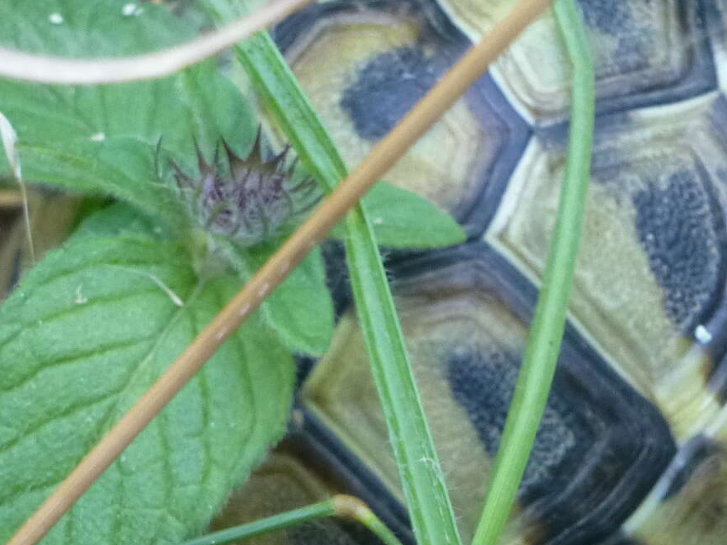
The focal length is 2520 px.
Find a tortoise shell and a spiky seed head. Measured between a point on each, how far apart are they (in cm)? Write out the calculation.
Tortoise shell: at (663, 287), depth: about 30.4 cm
Spiky seed head: at (240, 191), depth: about 26.0 cm
Gap in the image plane: about 5.1 cm
Depth gap = 30.4 - 26.0 = 4.4 cm
Straight-line distance = sqrt(gap in the image plane^2 + depth gap^2) = sqrt(5.1^2 + 4.4^2) = 6.7 cm
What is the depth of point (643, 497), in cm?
30.6
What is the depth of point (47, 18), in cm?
28.9
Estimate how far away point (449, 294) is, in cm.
29.8
